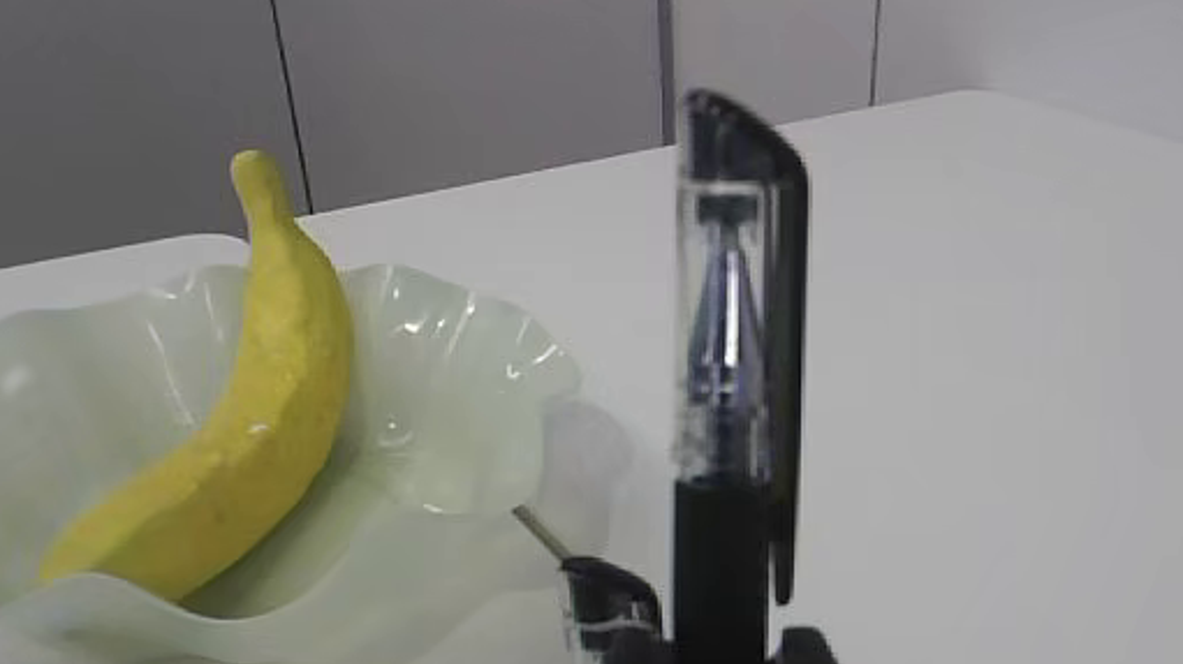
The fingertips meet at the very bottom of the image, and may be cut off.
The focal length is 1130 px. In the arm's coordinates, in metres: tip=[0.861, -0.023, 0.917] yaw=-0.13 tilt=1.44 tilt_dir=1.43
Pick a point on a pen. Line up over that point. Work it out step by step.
Pen: at (730, 410)
Where the gripper would land: (713, 662)
Gap right in the image ≈ 0.000 m
Gap up in the image ≈ 0.002 m
Image right, in the arm's axes = (cos(yaw), sin(yaw)) = (cos(-0.13), sin(-0.13)) = (0.992, -0.130)
Image up, in the arm's axes = (-sin(yaw), cos(yaw)) = (0.130, 0.992)
Move = gap right × image right + gap up × image up = 0.000 × (0.992, -0.130) + 0.002 × (0.130, 0.992) = (0.000, 0.002) m
Target = tip + move = (0.861, -0.023) + (0.000, 0.002) = (0.861, -0.021) m
Length of the move = √(0.000² + 0.002²) = 0.002 m
Lined up to begin with (within 0.02 m)? 0.002 < 0.02, so yes
